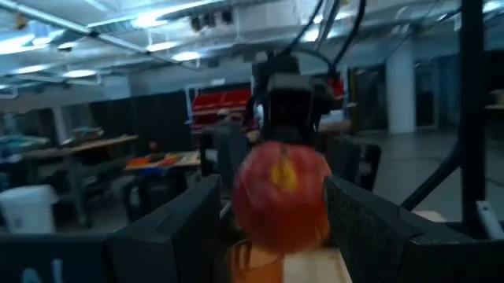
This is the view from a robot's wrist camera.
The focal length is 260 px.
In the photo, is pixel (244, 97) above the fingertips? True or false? True.
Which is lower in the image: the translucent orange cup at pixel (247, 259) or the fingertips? The translucent orange cup at pixel (247, 259).
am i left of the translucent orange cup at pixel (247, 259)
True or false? false
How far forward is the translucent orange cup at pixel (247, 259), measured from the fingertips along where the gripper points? 24.2 cm forward.
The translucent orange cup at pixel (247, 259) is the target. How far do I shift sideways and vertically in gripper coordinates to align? 2.1 cm left, then 27.7 cm down.
